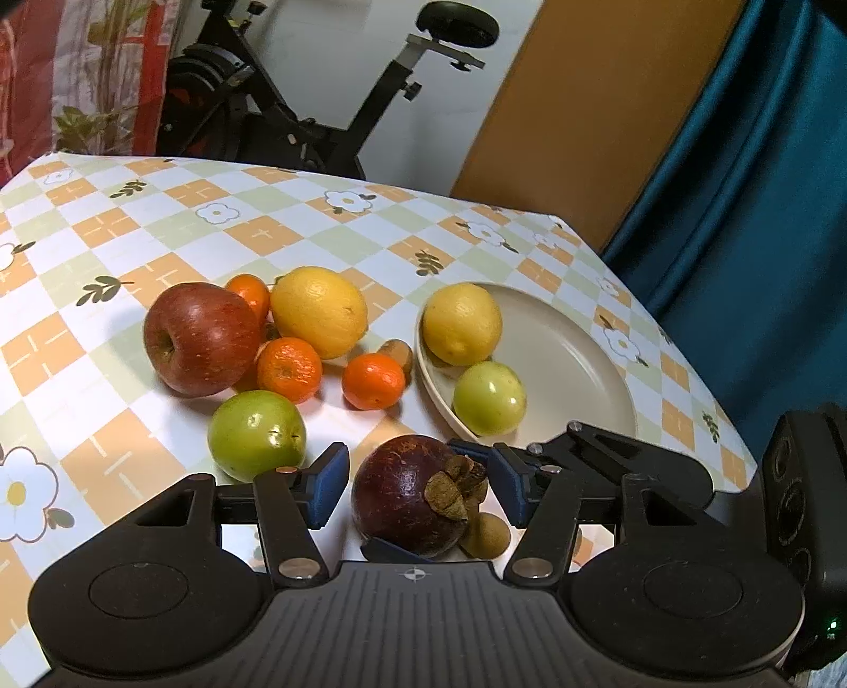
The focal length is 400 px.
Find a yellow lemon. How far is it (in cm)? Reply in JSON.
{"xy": [318, 307], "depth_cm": 21.8}
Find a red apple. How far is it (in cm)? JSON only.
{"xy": [201, 333], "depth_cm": 16.9}
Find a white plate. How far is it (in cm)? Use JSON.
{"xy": [569, 376], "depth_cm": 32.5}
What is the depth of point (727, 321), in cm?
45.2
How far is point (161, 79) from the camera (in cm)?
69.5
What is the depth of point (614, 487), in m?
0.095
